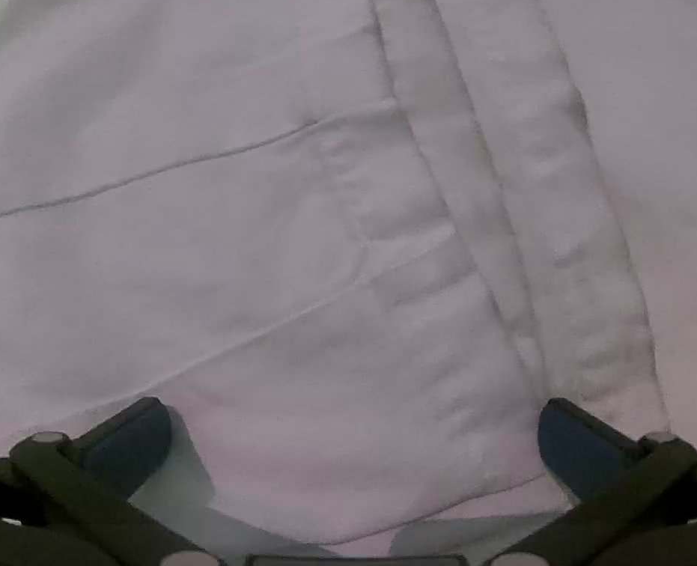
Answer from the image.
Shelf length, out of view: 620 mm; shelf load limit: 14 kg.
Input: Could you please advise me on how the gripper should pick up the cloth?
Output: Pinch it gently near an edge and lift slowly so that the layers stay together.
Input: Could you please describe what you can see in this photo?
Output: A pale piece of fabric with seams and hemmed edges lies in layers across most of the view. Two dark gripper fingers with bluish pads reach in from the bottom corners. The lighting is rather dim, with a slight pinkish tint.
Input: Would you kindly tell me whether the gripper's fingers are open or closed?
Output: The gripper's fingers are open, with a wide gap between them.
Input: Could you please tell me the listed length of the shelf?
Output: The shelf's listed length is 620 mm.
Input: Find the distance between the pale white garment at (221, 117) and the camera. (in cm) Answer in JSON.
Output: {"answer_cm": 15}
